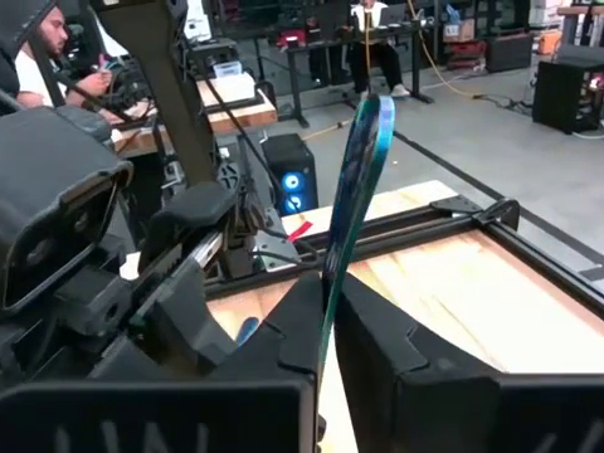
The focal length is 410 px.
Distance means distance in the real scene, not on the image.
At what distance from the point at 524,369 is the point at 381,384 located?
40.9 cm

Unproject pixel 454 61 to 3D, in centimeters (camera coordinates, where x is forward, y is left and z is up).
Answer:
(521.8, -194.7, 210.9)

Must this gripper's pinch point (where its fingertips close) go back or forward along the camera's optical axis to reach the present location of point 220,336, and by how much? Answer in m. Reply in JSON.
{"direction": "forward", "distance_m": 0.045}

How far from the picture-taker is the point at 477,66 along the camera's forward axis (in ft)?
17.161

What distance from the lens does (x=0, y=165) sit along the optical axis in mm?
103

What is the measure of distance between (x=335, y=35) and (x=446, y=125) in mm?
1341

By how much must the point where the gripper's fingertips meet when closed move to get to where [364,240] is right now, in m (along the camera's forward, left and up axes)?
(0.510, -0.084, -0.004)

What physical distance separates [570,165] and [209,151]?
2931 mm

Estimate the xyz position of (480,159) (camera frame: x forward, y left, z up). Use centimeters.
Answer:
(297.2, -128.5, 48.7)

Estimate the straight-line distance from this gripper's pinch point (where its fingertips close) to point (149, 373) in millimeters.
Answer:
68

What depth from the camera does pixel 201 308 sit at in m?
0.155

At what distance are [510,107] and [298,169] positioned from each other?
2842 mm

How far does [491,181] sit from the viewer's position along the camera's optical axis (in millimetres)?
2637

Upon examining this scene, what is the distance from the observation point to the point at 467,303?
1.626 feet

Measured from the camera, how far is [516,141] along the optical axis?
315.1 cm

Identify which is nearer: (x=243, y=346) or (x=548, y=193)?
(x=243, y=346)

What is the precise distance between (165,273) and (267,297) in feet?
1.266

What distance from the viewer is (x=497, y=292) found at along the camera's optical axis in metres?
0.504

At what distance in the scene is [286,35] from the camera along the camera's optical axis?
12.487ft

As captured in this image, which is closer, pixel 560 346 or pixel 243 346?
pixel 243 346

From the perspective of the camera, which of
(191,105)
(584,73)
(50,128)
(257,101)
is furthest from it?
(584,73)

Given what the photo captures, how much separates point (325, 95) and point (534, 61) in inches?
101.66

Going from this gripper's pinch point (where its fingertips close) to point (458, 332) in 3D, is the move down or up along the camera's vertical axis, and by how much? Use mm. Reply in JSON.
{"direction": "down", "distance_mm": 100}

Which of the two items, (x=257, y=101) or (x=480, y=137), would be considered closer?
(x=257, y=101)

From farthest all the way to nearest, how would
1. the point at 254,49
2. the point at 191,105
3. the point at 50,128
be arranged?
the point at 254,49 → the point at 191,105 → the point at 50,128

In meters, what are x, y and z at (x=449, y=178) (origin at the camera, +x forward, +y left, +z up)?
(2.778, -0.996, 0.327)

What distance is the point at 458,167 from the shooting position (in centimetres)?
289.4
